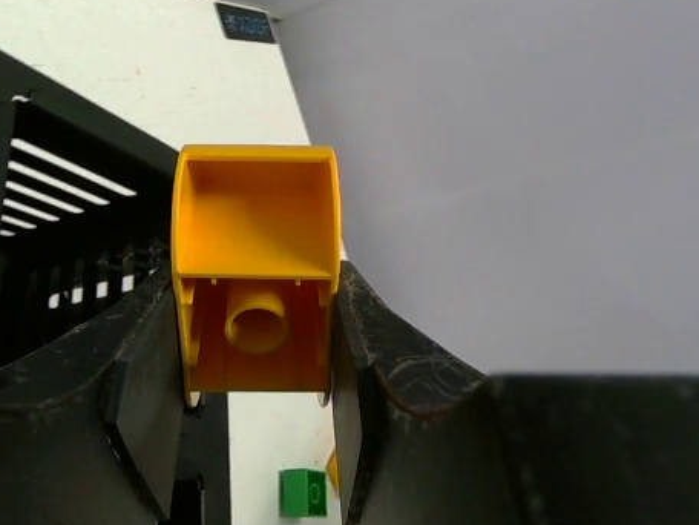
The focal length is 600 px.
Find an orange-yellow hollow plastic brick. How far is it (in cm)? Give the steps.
Location: (258, 234)
Endpoints: (255, 146), (255, 390)
Apparent size = 390 - 146 = 244 px
Physical size ≈ 5.3 cm
Distance = focal length · physical size / apparent size = 600 · 5.3 / 244 = 13.0 cm
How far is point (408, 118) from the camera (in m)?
0.656
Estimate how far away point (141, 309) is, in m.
0.106
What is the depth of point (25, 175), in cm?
19.1
